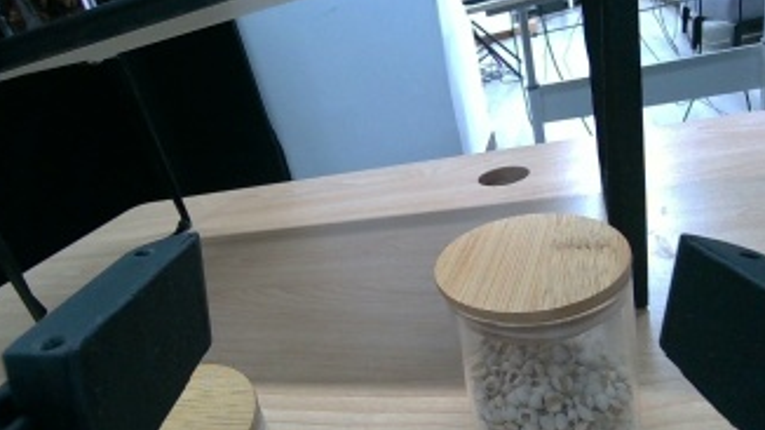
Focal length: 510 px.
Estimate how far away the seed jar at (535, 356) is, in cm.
17.3
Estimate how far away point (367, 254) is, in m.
0.442
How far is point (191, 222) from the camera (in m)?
0.609
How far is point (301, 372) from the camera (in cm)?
31.0
